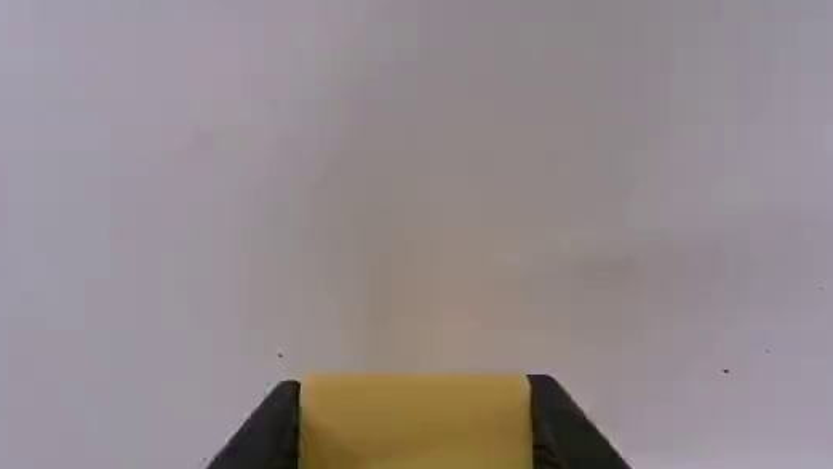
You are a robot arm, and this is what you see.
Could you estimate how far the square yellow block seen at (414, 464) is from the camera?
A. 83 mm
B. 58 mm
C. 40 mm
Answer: A. 83 mm
